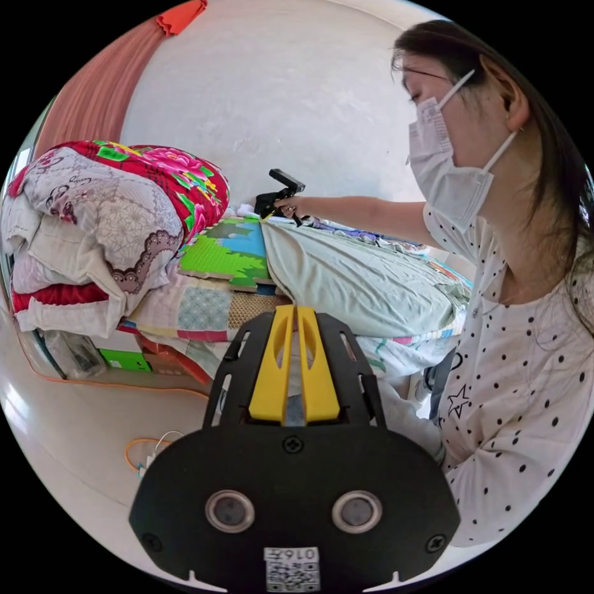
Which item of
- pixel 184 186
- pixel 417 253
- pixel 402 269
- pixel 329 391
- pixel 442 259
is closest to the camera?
pixel 329 391

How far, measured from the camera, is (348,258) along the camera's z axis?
0.65m

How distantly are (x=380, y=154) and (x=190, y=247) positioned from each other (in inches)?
68.26

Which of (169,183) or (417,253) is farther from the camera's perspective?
(417,253)

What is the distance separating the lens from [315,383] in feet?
0.23

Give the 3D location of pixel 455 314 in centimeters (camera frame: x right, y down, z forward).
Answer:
(60.9, 6.0, 52.4)

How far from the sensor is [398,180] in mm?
1376

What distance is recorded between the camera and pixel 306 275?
1.456ft

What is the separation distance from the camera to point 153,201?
0.25 metres

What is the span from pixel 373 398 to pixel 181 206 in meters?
0.49

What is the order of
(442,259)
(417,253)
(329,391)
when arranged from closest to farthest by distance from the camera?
1. (329,391)
2. (417,253)
3. (442,259)

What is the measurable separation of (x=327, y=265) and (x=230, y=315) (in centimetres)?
33.2

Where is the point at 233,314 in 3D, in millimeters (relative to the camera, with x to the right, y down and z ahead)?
(-114, 31, 309)

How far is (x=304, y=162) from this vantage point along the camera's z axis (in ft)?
3.92

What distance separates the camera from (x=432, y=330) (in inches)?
19.27

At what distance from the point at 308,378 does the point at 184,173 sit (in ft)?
3.04

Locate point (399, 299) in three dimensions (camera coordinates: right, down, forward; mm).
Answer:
(296, 4, 466)

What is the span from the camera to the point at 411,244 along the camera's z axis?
4.158 ft

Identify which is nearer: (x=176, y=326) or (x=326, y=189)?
(x=176, y=326)

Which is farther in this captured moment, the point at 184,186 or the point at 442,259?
the point at 442,259

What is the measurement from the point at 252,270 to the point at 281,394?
0.37 meters

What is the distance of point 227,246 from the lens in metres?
0.48

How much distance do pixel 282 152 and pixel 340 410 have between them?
156.6 cm
